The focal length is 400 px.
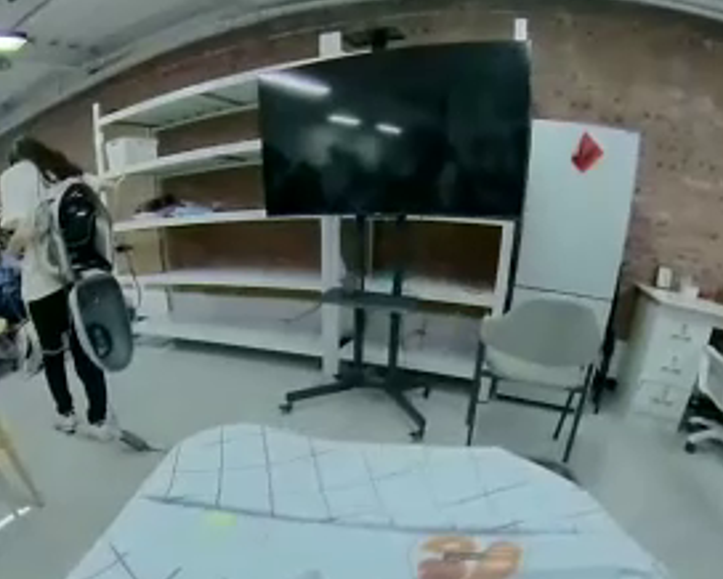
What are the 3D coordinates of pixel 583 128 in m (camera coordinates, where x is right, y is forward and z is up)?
(1.056, 1.897, 0.835)

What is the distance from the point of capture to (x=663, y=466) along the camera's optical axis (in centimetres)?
156.3

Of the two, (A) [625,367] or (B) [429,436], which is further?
(A) [625,367]

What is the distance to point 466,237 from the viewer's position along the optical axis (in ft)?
8.96

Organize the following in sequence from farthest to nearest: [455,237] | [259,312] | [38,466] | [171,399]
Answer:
[259,312] > [455,237] > [171,399] > [38,466]

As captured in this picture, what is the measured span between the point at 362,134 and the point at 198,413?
163.1 cm

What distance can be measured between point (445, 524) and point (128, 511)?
16.05 inches

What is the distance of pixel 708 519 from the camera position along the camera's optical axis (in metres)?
1.18

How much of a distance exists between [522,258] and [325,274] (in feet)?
3.65

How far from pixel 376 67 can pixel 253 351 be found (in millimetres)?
2083

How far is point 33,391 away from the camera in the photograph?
2.36 meters

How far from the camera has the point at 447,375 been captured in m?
2.56

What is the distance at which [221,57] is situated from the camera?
10.379ft

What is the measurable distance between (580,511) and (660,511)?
4.513ft

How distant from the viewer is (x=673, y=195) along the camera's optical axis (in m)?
2.26

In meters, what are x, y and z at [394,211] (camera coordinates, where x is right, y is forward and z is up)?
(0.146, 1.870, 0.353)

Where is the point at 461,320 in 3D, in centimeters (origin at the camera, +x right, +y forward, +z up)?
(69.0, 279.3, -19.4)

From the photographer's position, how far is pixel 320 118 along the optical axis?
1.93m

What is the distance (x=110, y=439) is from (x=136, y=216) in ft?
6.78

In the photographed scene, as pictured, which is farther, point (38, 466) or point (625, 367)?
point (625, 367)

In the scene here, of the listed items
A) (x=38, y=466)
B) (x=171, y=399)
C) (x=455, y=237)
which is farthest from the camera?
(x=455, y=237)

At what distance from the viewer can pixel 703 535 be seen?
1.09m

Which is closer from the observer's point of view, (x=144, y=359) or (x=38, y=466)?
(x=38, y=466)
